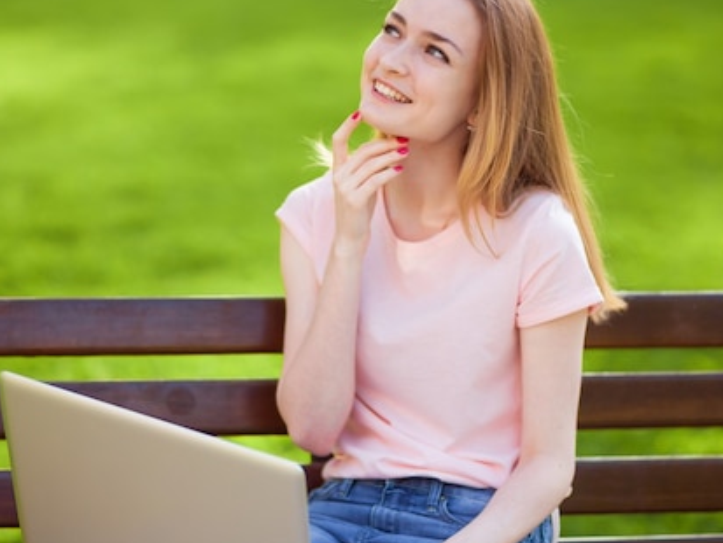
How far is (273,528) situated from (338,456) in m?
1.39

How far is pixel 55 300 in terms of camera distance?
5.78m

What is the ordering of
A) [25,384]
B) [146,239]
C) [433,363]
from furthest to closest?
[146,239], [433,363], [25,384]

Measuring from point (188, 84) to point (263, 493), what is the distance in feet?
44.1

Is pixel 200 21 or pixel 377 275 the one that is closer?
pixel 377 275

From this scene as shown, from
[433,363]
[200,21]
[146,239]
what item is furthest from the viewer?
[200,21]

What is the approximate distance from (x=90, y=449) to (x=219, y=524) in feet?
0.89

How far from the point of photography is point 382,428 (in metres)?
5.39

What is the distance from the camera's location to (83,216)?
13637 mm

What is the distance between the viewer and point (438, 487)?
5247 millimetres

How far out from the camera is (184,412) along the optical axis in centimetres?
590

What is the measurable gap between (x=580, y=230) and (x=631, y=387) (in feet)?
2.33

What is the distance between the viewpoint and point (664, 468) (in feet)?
19.9

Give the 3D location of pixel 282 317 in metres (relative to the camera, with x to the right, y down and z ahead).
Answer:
(-0.15, 0.09, 5.90)

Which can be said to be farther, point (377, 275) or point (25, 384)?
point (377, 275)

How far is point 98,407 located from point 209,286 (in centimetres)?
801

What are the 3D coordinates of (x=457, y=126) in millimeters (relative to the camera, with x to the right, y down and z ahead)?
(173, -260, 5481)

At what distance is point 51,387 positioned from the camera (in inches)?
175

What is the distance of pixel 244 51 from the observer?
61.4 ft

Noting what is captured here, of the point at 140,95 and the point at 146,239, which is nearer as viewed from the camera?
the point at 146,239

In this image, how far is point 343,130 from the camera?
5.25 m

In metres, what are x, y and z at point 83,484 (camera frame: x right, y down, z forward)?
(-0.41, 0.32, 4.50)

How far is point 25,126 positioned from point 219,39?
3475mm
